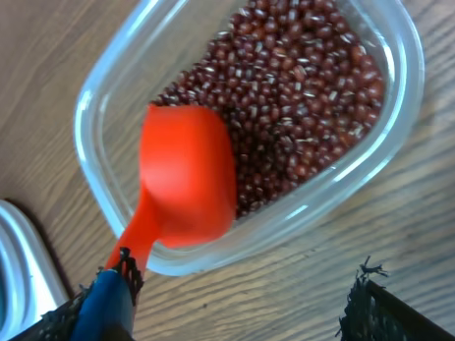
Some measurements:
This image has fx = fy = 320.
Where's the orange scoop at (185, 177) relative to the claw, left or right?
For the orange scoop at (185, 177), it's left.

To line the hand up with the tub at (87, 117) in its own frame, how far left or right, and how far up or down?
You'd move 8.3 centimetres to the left and 2.9 centimetres up.

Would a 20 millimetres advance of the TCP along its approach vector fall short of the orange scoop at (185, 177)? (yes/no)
Yes

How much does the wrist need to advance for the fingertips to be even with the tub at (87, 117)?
Still 9.4 centimetres.

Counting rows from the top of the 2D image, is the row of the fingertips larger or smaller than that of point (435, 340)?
The row number is smaller for the fingertips.

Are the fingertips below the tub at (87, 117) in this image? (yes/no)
Yes.

